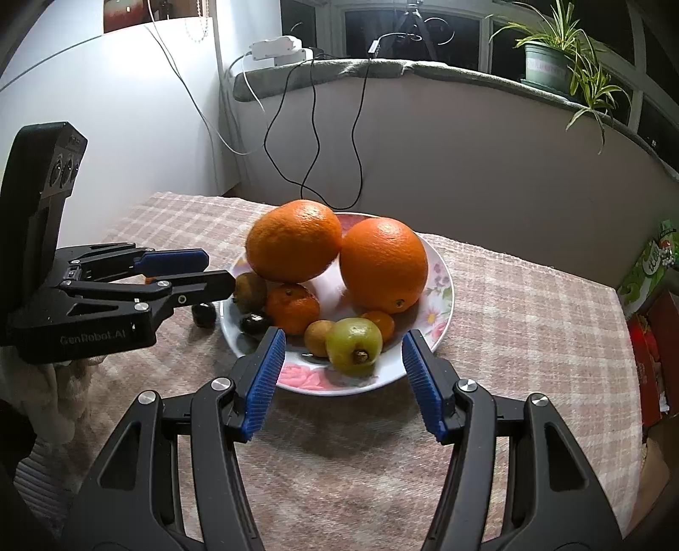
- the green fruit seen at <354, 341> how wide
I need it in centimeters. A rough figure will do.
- about 3 cm
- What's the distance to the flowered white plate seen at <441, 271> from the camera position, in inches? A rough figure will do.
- about 8 in
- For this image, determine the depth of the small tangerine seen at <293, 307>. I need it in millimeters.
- about 171 mm
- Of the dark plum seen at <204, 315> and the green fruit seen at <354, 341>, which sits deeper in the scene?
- the dark plum
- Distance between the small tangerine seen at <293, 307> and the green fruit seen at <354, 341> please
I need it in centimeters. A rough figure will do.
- about 5 cm
